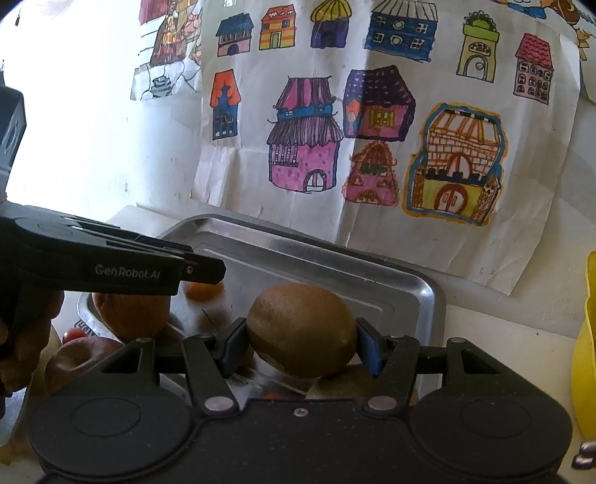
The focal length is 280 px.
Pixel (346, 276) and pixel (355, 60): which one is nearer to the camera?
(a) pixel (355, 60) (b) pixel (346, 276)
(a) pixel (355, 60)
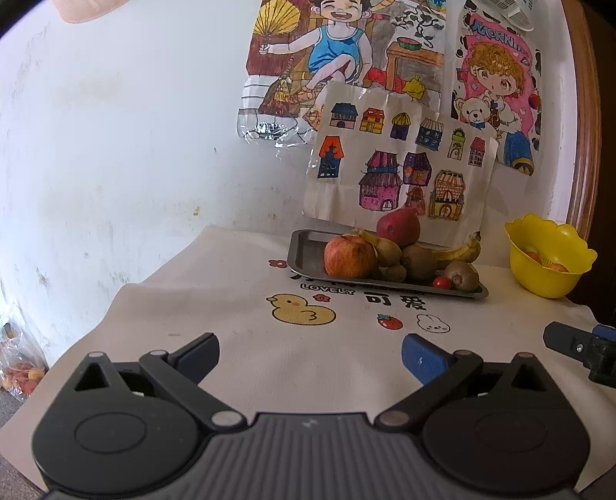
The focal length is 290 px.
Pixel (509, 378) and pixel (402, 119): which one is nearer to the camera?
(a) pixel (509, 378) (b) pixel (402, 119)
(a) pixel (509, 378)
